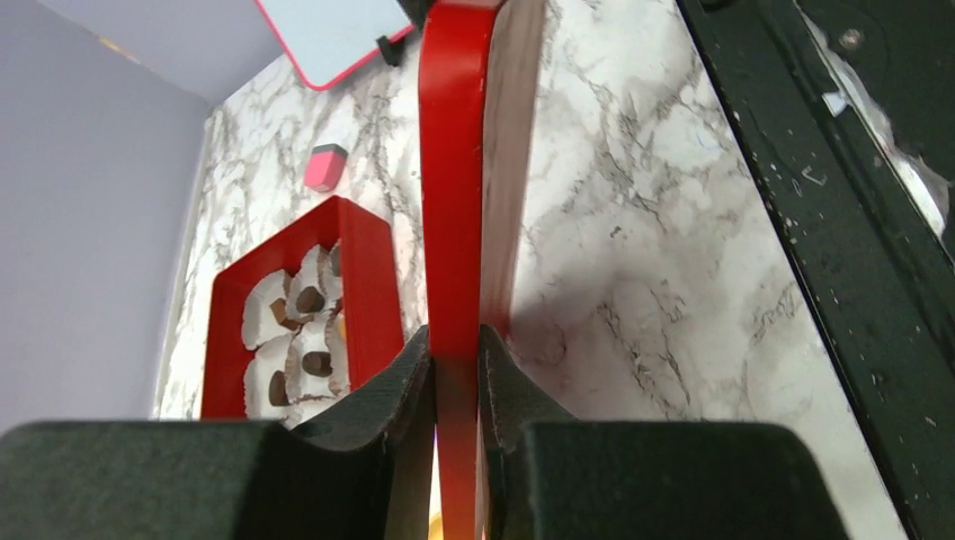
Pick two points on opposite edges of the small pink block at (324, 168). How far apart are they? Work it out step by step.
Real size ≈ 5.7 cm
Opposite edges: (316, 191), (333, 144)
Apparent size = √((333 - 316)² + (191 - 144)²) = 50 px
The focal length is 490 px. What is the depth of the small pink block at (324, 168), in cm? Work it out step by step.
Distance from the camera = focal length · real size / apparent size = 490 · 5.7 / 50 = 55.9 cm
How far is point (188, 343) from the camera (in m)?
0.636
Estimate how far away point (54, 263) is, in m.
0.611
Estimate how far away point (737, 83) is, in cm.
33.7
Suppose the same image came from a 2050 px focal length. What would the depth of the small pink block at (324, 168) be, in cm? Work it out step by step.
Distance from the camera = focal length · real size / apparent size = 2050 · 5.7 / 50 = 233.7 cm
